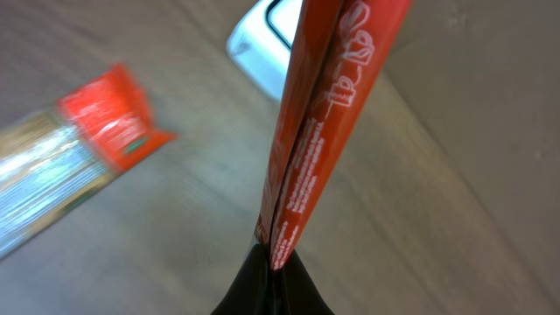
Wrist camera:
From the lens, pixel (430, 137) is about 0.42 m away.
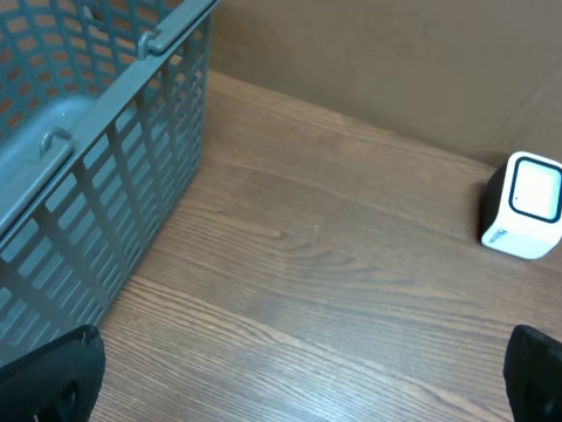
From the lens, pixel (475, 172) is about 0.60 m away.
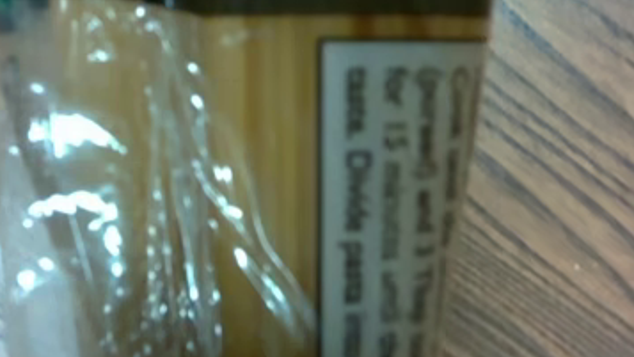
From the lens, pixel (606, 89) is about 0.15 m away.
